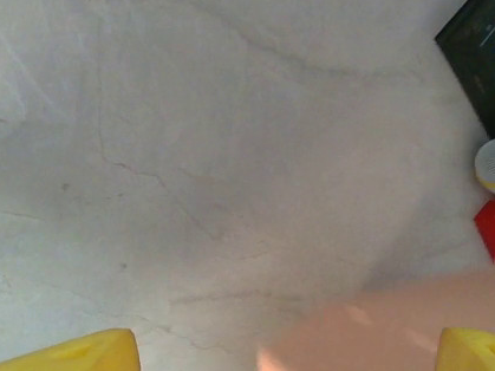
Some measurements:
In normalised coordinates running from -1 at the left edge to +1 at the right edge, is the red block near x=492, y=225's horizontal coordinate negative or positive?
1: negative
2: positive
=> 2: positive
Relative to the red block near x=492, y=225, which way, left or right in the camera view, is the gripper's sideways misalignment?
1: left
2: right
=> 1: left
